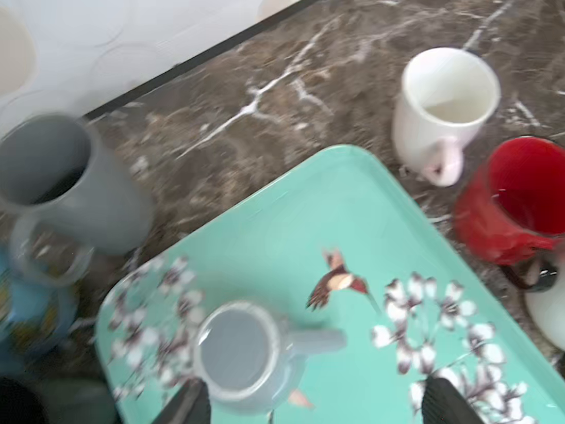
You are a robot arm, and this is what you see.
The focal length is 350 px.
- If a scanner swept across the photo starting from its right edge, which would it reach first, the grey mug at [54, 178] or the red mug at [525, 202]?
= the red mug
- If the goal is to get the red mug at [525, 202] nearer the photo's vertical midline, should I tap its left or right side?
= right
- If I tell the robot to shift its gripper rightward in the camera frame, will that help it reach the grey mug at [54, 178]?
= no
